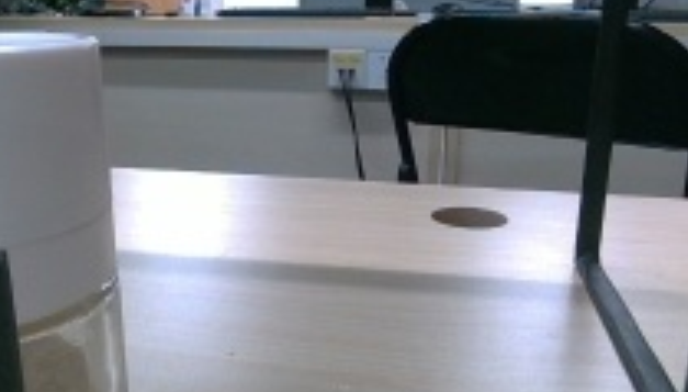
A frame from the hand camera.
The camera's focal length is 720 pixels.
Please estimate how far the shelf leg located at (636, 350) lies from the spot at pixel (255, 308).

It's about 17.6 centimeters.

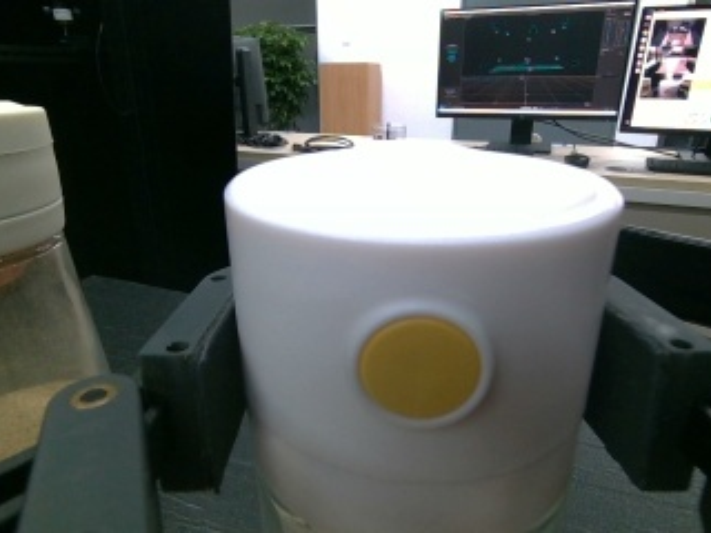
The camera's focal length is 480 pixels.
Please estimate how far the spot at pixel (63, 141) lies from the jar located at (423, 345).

It's about 153.5 centimeters.

